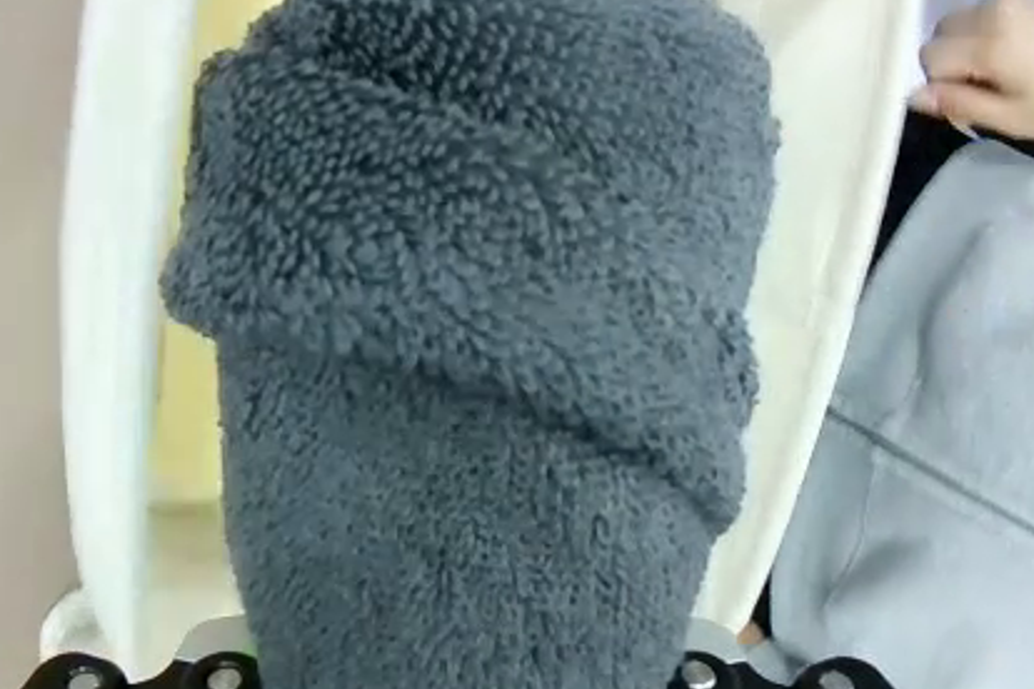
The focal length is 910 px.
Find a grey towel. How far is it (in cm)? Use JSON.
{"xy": [478, 373], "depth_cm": 8.3}
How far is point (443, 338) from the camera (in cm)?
8.3
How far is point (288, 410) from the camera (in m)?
0.091
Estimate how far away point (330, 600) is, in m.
0.092
